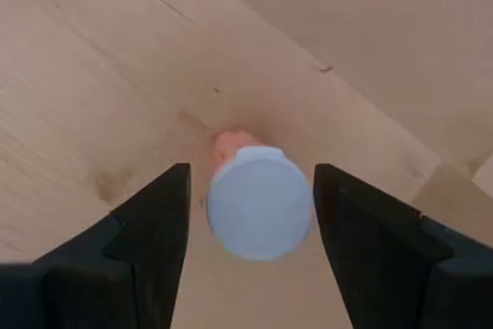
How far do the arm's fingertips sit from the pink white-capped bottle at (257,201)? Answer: 1.4 centimetres
